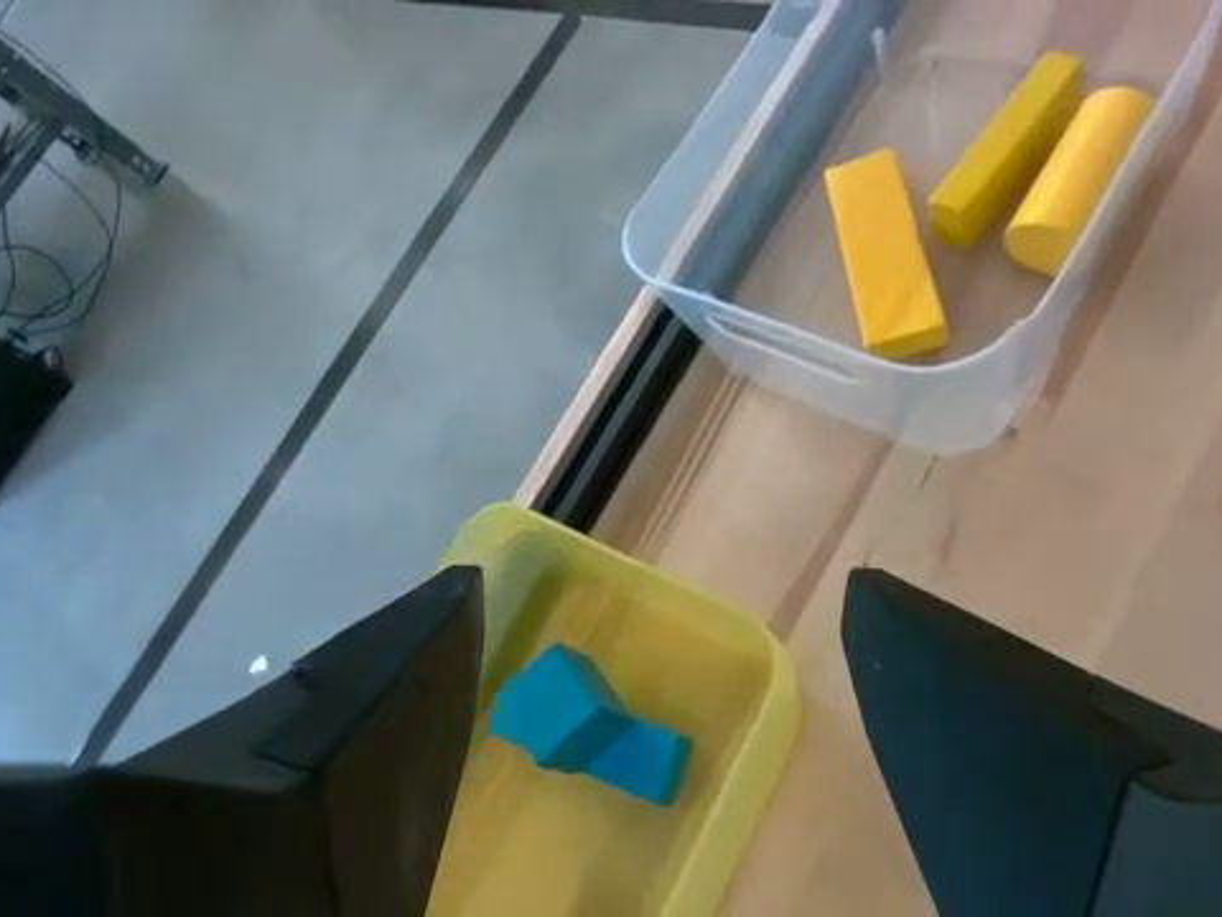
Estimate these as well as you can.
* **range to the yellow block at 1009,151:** 11.8 inches
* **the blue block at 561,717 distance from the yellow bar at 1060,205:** 9.5 inches
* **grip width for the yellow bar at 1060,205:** 0.8 inches
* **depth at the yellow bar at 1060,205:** 11.0 inches
